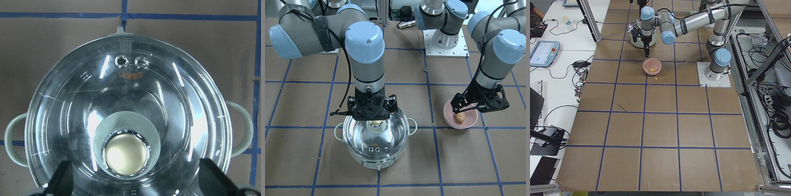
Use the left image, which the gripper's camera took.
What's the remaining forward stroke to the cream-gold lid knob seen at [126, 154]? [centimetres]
2.3

